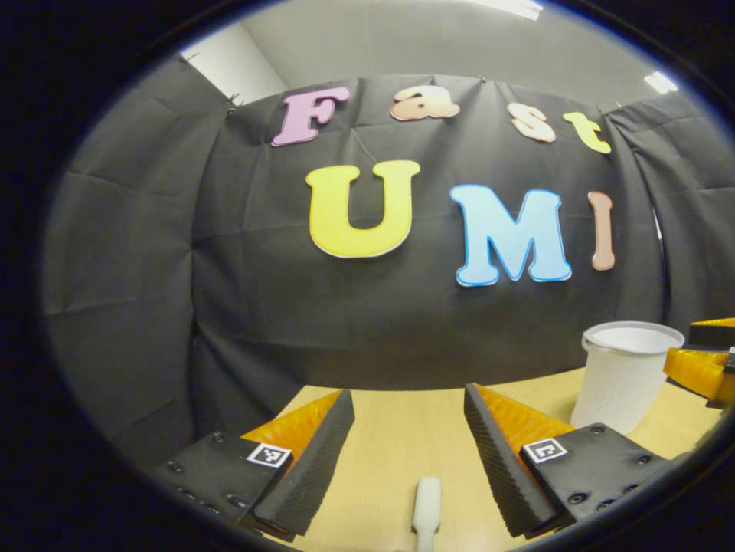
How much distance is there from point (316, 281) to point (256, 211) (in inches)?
13.32

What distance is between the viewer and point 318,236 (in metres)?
0.656

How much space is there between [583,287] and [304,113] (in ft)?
4.353

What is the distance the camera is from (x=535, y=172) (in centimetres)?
57.6

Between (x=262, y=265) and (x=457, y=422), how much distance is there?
710mm

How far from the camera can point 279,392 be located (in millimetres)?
689

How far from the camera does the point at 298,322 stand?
2.191ft

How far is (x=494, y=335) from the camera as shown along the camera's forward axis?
1.937 ft

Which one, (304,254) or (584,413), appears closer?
(584,413)

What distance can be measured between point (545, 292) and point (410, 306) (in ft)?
1.336

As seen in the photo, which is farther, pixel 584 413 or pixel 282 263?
pixel 282 263

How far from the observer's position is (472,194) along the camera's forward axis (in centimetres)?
58.5

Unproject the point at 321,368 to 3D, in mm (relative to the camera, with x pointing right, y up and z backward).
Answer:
(-145, -307, -666)

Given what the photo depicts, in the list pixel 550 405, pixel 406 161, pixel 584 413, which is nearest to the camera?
pixel 584 413

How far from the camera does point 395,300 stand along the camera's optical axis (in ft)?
2.063

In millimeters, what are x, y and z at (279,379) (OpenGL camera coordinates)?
(-296, -374, -686)

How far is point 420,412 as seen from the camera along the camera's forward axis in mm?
515

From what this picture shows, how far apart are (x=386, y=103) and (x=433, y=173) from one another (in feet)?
1.481

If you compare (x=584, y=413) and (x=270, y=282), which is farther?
(x=270, y=282)

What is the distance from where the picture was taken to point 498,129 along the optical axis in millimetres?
600

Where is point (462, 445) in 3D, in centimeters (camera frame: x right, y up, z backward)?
(17.7, -40.2, -35.7)

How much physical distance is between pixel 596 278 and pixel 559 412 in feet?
1.656

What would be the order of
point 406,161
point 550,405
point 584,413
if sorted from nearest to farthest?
1. point 584,413
2. point 550,405
3. point 406,161
